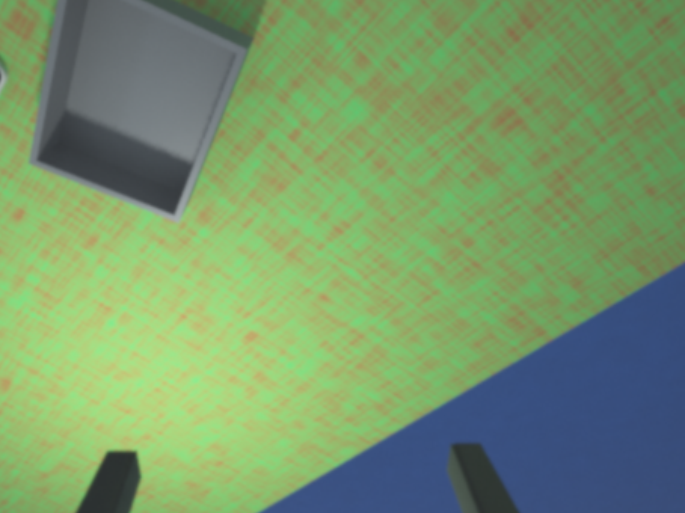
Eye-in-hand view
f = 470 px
Prompt: Before grasping the tray near (133,89), does the gripper need to go left?
Response: yes

Prompt: Before grasping the spot at pixel (301,335), does the gripper need to go left?
Response: no

Prompt: Before grasping the spot at pixel (224,304), does the gripper need to go left?
Response: yes

